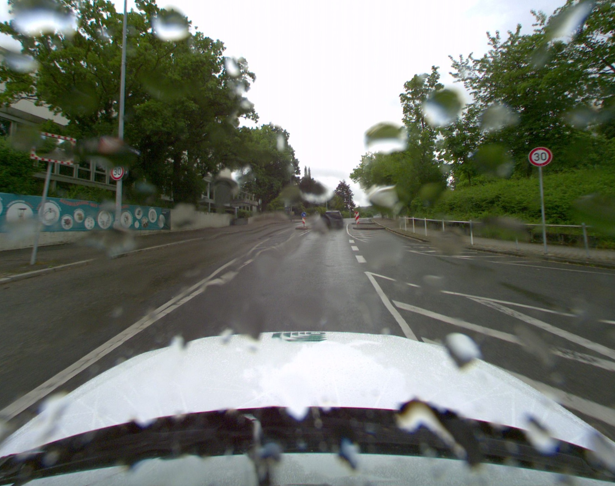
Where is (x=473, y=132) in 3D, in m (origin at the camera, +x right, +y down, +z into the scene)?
(9.97, -6.59, 19.60)

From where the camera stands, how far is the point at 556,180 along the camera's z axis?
1438cm

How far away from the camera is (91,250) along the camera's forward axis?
11.9 metres

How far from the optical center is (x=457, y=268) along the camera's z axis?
8.97 m

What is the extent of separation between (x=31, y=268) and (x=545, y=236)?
16.7 meters

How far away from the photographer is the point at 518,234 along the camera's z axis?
547 inches

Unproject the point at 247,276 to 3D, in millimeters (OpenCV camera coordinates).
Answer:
(-1426, 762, 7764)

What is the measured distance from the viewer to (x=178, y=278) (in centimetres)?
744

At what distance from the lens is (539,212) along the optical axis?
1374 cm

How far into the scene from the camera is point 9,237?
11.7 metres

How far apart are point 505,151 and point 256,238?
15378 millimetres

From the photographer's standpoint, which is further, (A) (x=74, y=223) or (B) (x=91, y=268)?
(A) (x=74, y=223)

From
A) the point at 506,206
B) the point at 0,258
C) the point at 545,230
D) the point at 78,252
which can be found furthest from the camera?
the point at 506,206

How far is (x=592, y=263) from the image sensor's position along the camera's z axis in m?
9.00

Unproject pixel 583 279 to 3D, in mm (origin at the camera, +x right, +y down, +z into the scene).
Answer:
(5861, 727, 7386)

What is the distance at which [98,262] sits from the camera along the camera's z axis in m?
9.60

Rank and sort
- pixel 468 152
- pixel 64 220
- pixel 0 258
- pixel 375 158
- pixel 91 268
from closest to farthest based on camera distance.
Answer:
pixel 91 268
pixel 0 258
pixel 64 220
pixel 468 152
pixel 375 158

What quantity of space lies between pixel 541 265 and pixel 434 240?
6.79 metres

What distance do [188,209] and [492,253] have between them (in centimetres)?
2170

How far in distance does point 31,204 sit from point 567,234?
2041cm

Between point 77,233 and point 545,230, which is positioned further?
point 77,233

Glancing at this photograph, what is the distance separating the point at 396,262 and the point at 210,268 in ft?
17.5
